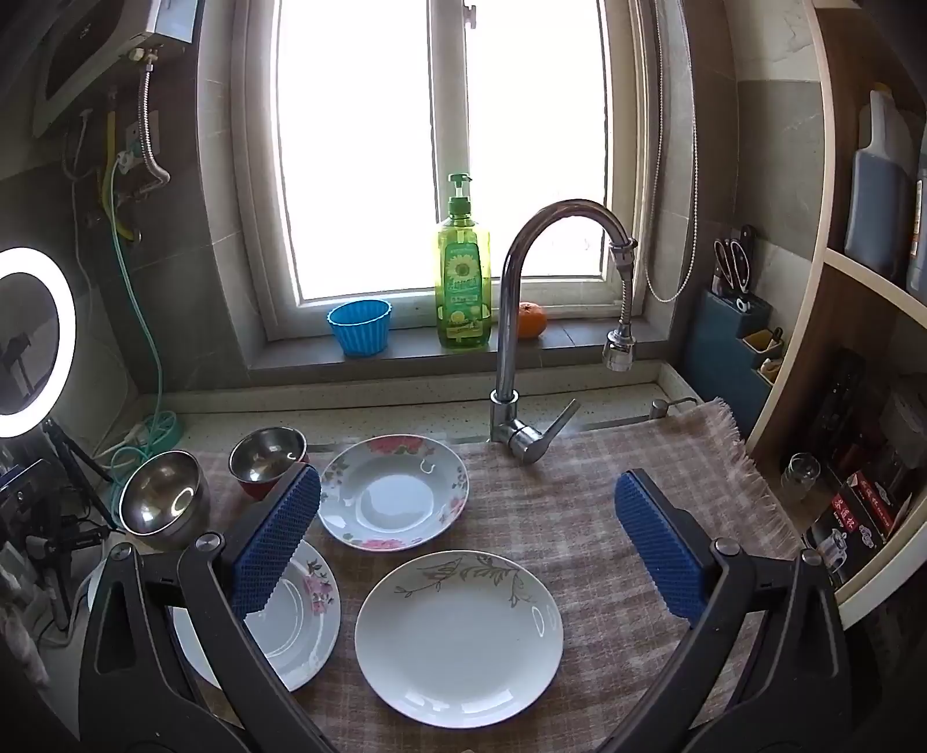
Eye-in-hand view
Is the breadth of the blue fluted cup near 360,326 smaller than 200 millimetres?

Yes

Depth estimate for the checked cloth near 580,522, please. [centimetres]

Approx. 37.0 centimetres

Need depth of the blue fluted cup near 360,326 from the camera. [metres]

Approx. 0.552 metres

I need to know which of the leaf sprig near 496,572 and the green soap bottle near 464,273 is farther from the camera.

The green soap bottle

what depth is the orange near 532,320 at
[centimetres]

Approx. 59.9 centimetres

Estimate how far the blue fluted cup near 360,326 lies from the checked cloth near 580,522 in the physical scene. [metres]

Approx. 0.427 metres

